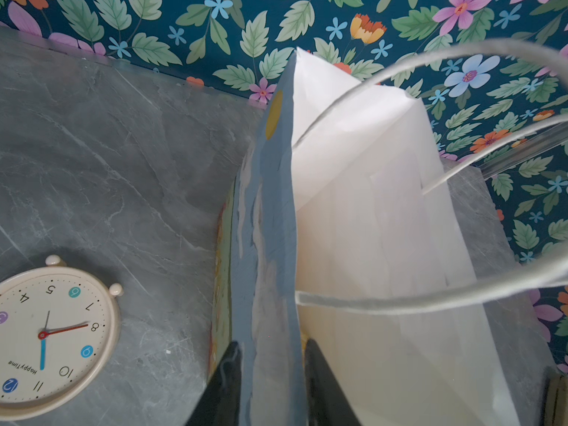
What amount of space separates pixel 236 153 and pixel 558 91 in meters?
0.692

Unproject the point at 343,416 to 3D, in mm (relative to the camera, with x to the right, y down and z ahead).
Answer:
(14, 47, 61)

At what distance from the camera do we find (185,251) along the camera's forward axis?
34.1 cm

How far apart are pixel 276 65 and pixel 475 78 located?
40.0 cm

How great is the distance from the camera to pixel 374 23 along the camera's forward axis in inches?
15.96

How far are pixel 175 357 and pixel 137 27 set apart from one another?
45.6cm

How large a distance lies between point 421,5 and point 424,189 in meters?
0.377

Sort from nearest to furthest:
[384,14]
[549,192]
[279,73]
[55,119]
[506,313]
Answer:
[55,119], [384,14], [279,73], [506,313], [549,192]

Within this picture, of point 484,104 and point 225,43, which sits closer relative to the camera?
point 225,43

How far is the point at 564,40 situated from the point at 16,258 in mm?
869

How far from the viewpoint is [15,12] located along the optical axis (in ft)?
1.152

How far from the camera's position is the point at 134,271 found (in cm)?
30.8

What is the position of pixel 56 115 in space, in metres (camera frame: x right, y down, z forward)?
(-0.320, -0.129, 0.336)

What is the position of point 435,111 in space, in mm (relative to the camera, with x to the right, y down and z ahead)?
(343, -216, 578)

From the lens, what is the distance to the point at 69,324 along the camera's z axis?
0.801ft

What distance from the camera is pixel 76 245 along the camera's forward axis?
0.293 metres

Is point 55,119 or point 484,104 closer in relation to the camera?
point 55,119

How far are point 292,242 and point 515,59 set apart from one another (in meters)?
0.633

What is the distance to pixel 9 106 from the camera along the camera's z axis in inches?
12.43

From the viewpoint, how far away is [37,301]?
0.240 metres

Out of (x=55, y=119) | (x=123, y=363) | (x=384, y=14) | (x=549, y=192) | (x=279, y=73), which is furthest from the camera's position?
(x=549, y=192)

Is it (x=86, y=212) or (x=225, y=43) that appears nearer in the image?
(x=86, y=212)

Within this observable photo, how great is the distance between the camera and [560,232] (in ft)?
2.098
